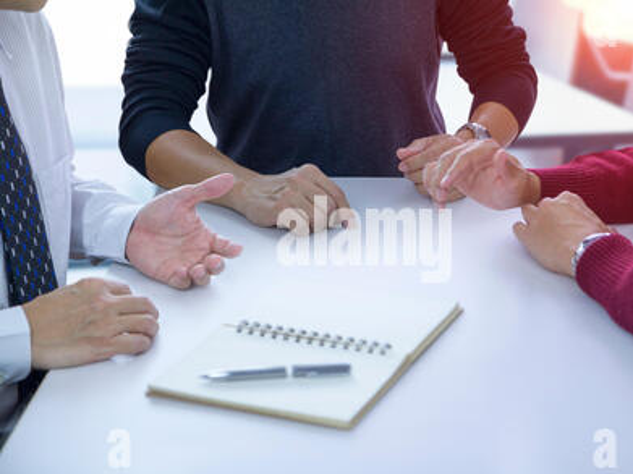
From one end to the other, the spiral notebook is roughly 295 millimetres.
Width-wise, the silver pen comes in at 10 millimetres.
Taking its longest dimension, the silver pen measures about 132 millimetres.
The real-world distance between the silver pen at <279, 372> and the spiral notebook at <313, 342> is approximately 64 millimetres.
